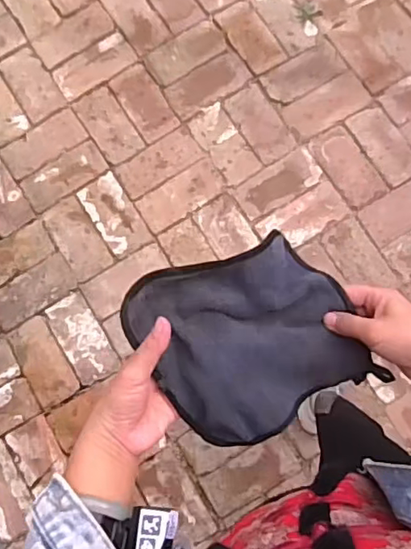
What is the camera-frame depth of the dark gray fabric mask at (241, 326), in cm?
54.1
